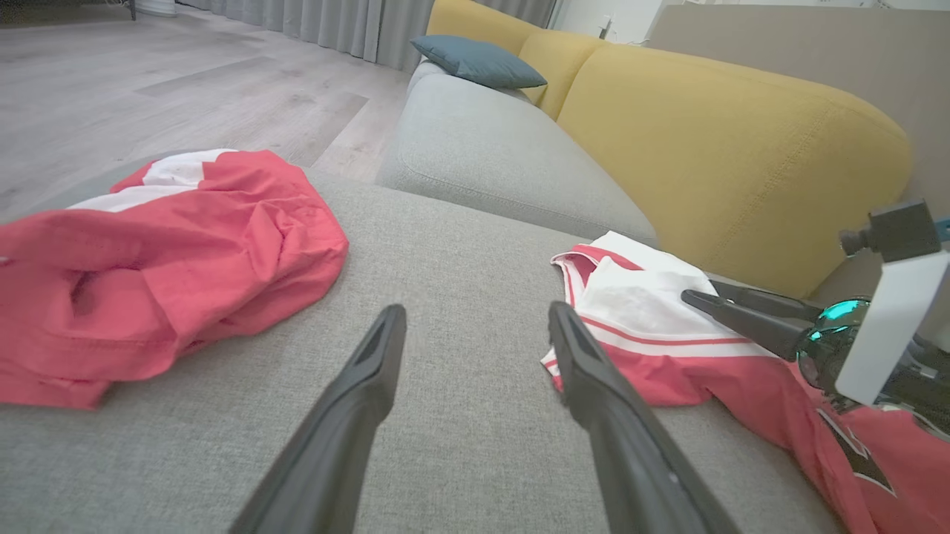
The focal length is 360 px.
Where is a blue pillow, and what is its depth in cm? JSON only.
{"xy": [479, 61], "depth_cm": 152.5}
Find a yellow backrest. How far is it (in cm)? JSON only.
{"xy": [753, 158], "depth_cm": 61.4}
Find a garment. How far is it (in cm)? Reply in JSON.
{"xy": [691, 357], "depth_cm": 25.6}
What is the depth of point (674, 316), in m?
0.269
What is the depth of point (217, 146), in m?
1.130
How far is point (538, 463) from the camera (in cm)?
19.5
